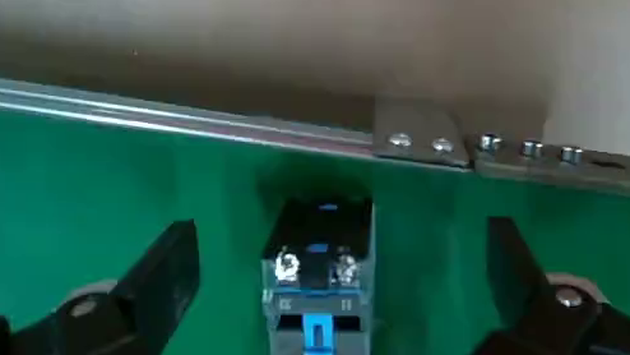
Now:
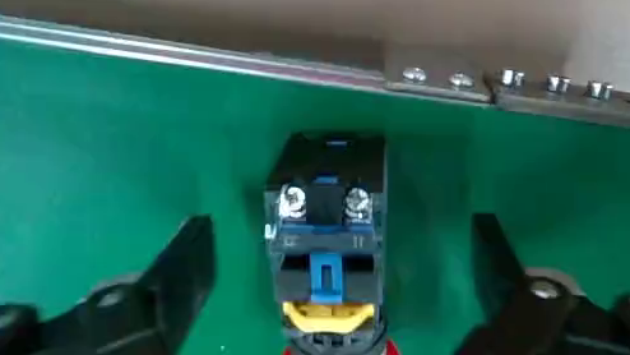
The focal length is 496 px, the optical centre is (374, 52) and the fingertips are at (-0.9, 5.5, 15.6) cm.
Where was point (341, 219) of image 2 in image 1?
[331, 282]
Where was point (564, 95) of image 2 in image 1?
[537, 159]
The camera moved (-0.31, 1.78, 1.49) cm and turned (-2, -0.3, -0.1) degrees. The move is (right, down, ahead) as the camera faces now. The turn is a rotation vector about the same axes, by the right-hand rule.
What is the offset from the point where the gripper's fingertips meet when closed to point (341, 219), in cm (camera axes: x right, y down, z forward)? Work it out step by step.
Match in image 1: (331, 282)
Lens distortion: small
Without the rotation = (331, 282) rotated by (2, 0.3, 0.1) degrees = (334, 261)
Parallax in y = 261 - 219 = 42 px
Pixels from centre = 261 - 52 = 209 px
Depth = (focal length × move down - pixels from centre × move ahead) / parallax = (496 × 1.78 - 209 × 1.49) / 42 = (882.88 - 311.41) / 42 = 571.47 / 42 = 13.6 cm
Right of the camera = (x - centre x) × depth / focal length = (341 - 374) × 13.6 / 496 = -0.9 cm
Down from the camera = (y - centre y) × depth / focal length = (219 - 52) × 13.6 / 496 = 4.6 cm
Offset = (right, down, depth) - fingertips = (-0.9, 4.6, 13.6) - (-0.9, 5.5, 15.6) = (0.0, -0.9, -2.0) cm
Between the fingers? maybe
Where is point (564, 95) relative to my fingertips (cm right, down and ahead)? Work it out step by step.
Match in image 1: (537, 159)
Lens distortion: small
Without the rotation = (537, 159) rotated by (2, 0.3, 0.1) degrees = (539, 141)
Parallax in y = 141 - 95 = 46 px
Pixels from centre = 141 - 52 = 89 px
Depth = (focal length × move down - pixels from centre × move ahead) / parallax = (496 × 1.78 - 89 × 1.49) / 46 = (882.88 - 132.61) / 46 = 750.27 / 46 = 16.3 cm
Right of the camera = (x - centre x) × depth / focal length = (564 - 374) × 16.3 / 496 = 6.2 cm
Down from the camera = (y - centre y) × depth / focal length = (95 - 52) × 16.3 / 496 = 1.4 cm
Offset = (right, down, depth) - fingertips = (6.2, 1.4, 16.3) - (-0.9, 5.5, 15.6) = (7.1, -4.1, 0.7) cm
Between the fingers? no
